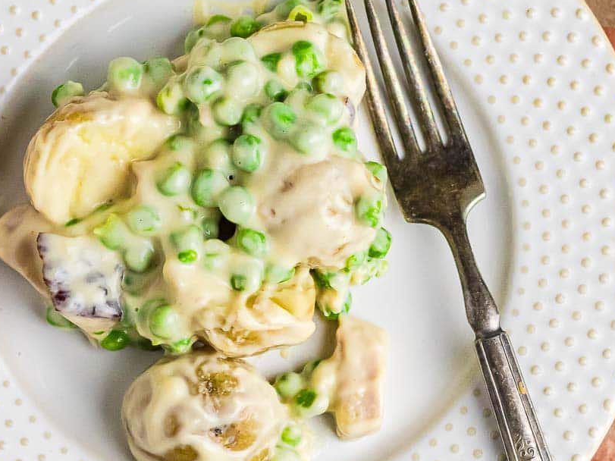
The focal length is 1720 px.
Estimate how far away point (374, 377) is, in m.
0.477
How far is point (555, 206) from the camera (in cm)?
48.6
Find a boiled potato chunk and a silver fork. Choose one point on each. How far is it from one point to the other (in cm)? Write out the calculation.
Boiled potato chunk: at (91, 152), depth ≈ 45.2 cm
Silver fork: at (444, 209), depth ≈ 48.2 cm
Offset across the image ≈ 9.7 cm
Depth offset = 48.2 - 45.2 = 3.0 cm
Total distance = √(offset across the image² + depth offset²) = √(9.7² + 3.0²) = 10.2 cm
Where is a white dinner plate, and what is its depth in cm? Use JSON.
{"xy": [64, 393], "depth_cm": 48.6}
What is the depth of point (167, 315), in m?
0.449
